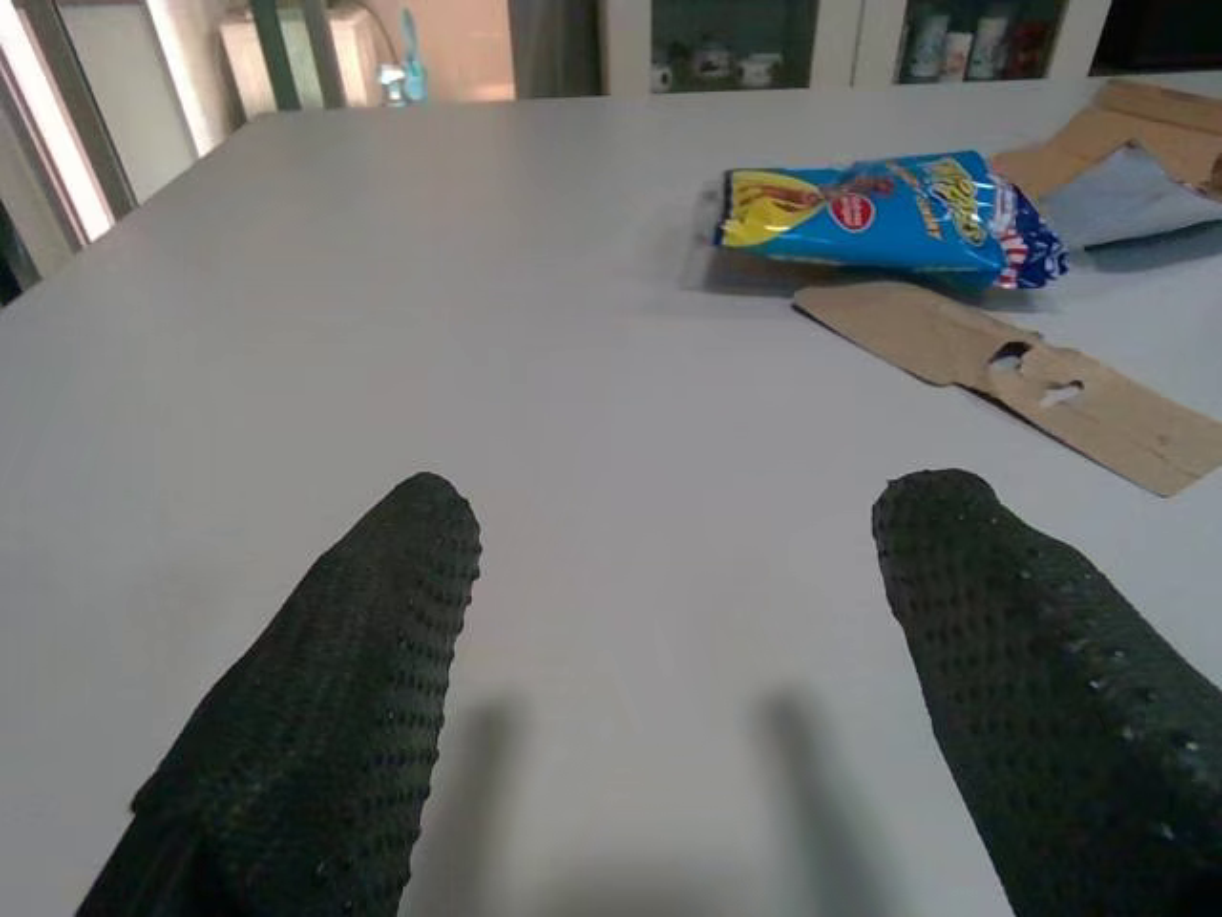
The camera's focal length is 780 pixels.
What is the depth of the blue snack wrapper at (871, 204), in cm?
31.6
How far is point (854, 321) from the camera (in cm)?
29.4
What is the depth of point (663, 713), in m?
0.162
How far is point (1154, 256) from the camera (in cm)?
34.2
